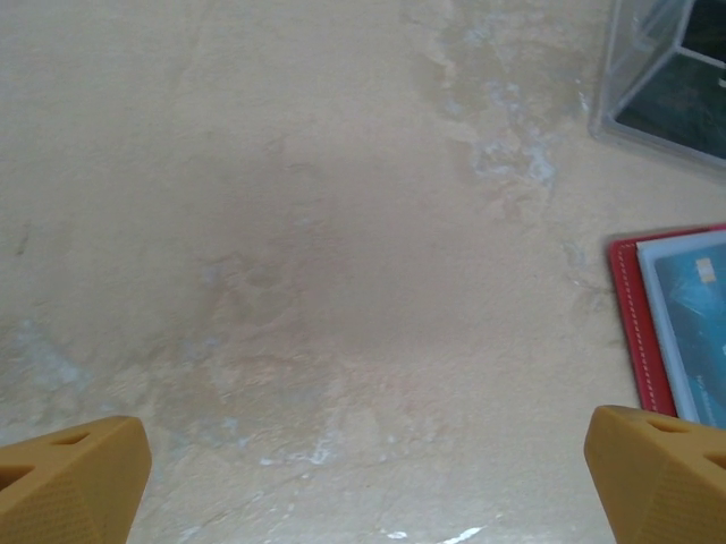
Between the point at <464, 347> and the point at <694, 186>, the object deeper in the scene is the point at <694, 186>.
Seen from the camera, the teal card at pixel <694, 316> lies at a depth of 199 millimeters.
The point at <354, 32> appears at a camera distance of 207 millimeters.
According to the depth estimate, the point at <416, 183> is 200 millimeters from the camera.
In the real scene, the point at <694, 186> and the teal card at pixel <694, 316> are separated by 70 millimeters, point to point.
